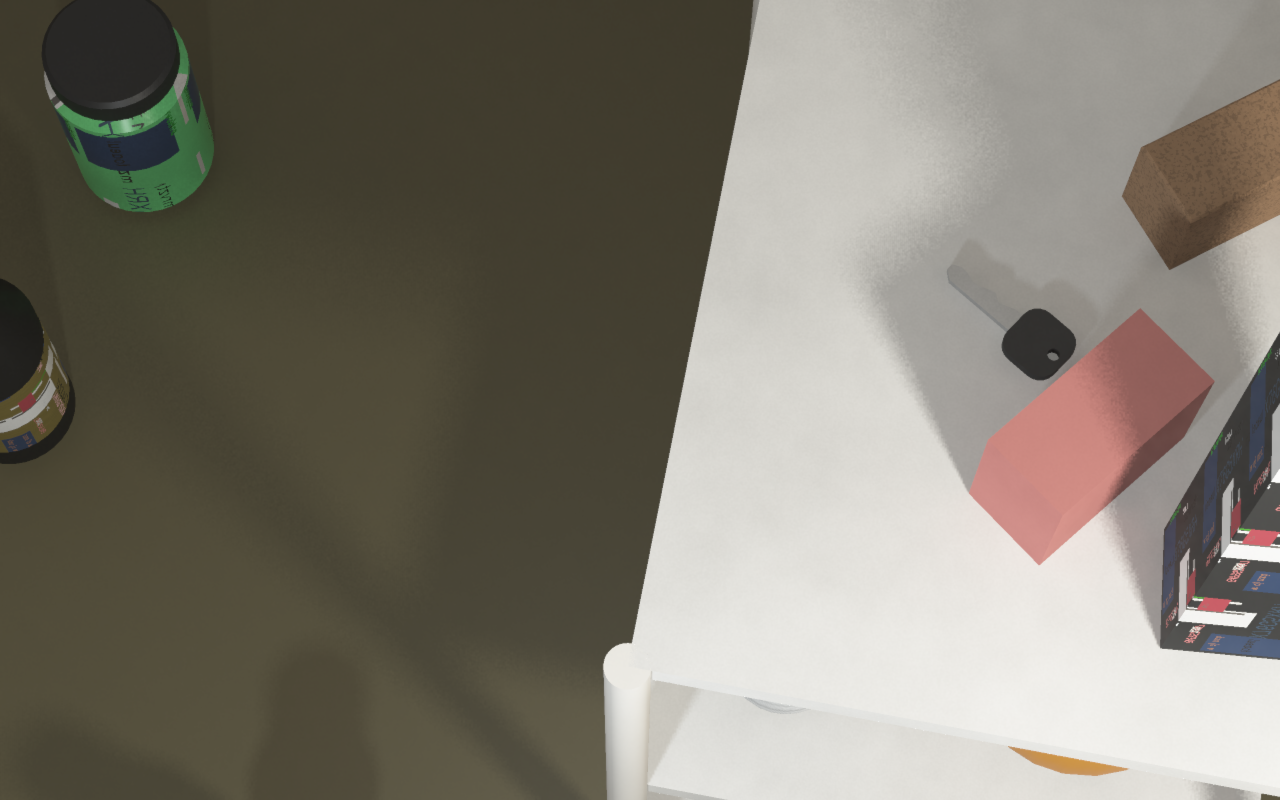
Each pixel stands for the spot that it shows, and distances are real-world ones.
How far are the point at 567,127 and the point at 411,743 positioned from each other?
11.36 inches

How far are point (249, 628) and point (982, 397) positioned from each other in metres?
0.415

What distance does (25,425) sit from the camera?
1162 mm

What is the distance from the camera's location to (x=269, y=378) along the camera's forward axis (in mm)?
1210

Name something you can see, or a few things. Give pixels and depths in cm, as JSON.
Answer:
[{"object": "jar", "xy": [127, 102], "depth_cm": 114.2}, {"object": "key", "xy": [1020, 329], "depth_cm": 87.4}]

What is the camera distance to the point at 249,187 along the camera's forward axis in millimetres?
1241

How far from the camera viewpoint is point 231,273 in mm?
1227

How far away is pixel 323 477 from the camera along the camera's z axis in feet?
3.917

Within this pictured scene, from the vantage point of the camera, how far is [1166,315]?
2.888 feet

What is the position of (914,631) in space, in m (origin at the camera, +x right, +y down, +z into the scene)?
(0.083, 0.070, 0.844)

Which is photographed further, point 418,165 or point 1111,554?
point 418,165

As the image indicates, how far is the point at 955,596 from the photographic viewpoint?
84.7 centimetres

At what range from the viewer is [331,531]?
118.5cm

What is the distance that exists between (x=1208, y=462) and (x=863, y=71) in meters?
0.195

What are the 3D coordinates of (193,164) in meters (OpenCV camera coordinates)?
(-0.194, -0.102, 1.216)

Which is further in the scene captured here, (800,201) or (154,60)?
(154,60)

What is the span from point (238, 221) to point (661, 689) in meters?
0.354
